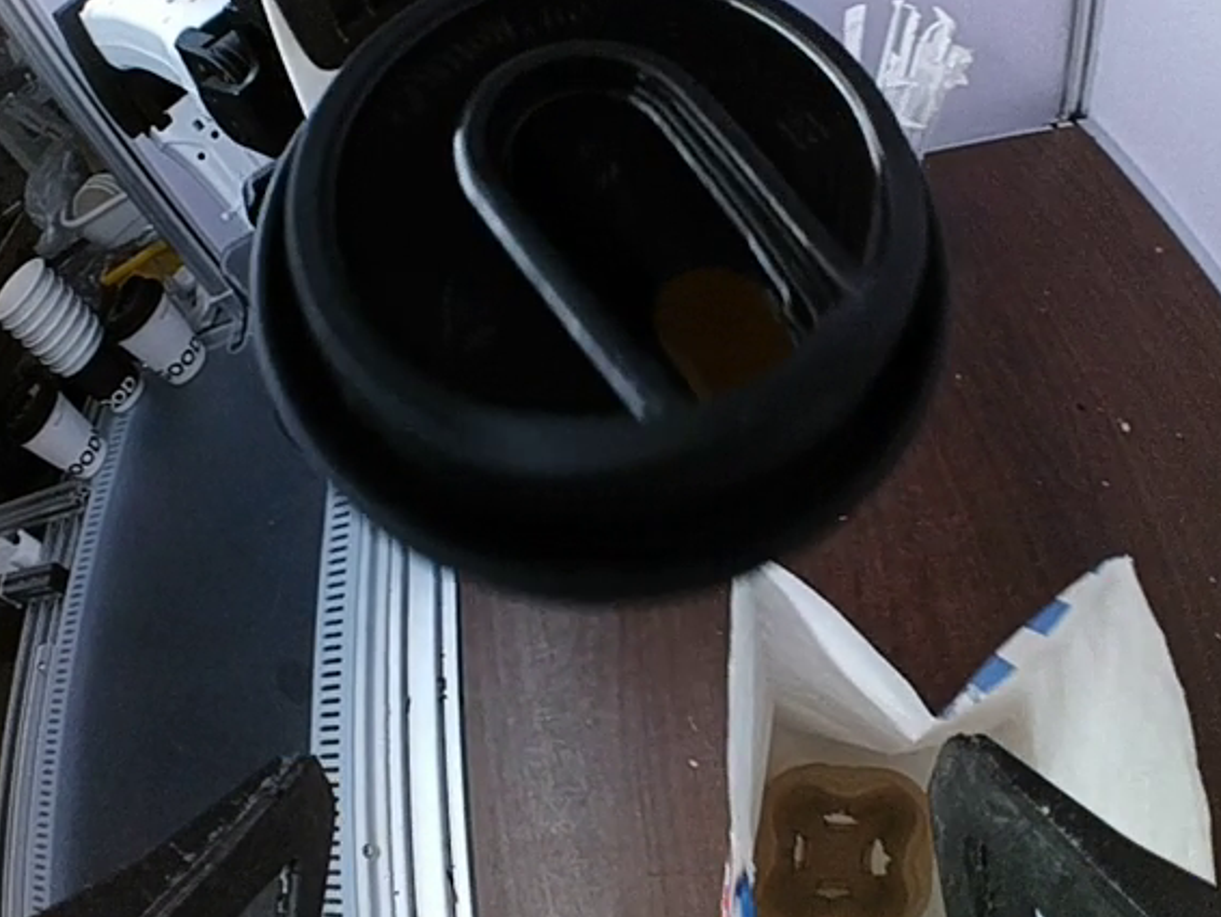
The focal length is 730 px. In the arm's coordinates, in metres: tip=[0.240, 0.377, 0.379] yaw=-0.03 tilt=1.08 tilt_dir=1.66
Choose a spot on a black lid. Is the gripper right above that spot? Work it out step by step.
Black lid: pixel (579, 145)
Going straight down, the gripper lands at: (765, 858)
Error right in the picture ≈ 0.008 m (as if seen from straight overhead; perspective puts the point's pixel left of the landing spot)
Error up in the picture ≈ 0.060 m
Picture right, in the arm's axes = (cos(yaw), sin(yaw)) = (cos(-0.03), sin(-0.03)) = (1.000, -0.030)
Picture up, in the arm's axes = (-sin(yaw), cos(yaw)) = (0.030, 1.000)
Move = error right × picture right + error up × picture up = 0.008 × (1.000, -0.030) + 0.060 × (0.030, 1.000) = (0.010, 0.060) m
Target = tip + move = (0.240, 0.377) + (0.010, 0.060) = (0.250, 0.437) m
Length of the move = √(0.010² + 0.060²) = 0.061 m
Lined up (within 0.02 m)? 0.061 ≥ 0.02, so no
